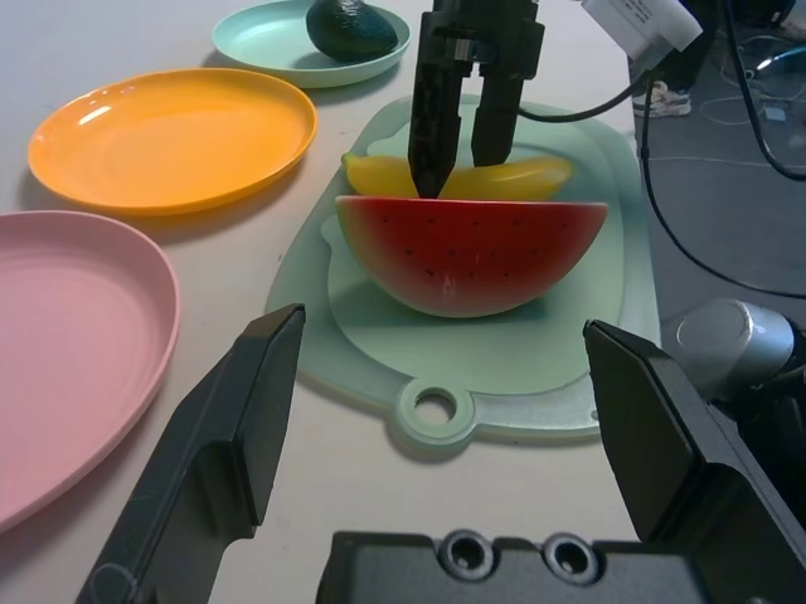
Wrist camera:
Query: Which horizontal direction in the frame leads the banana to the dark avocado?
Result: left
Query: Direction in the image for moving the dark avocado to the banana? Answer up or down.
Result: down
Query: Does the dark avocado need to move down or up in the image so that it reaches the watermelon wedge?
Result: down
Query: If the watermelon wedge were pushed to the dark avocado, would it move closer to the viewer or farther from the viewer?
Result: farther
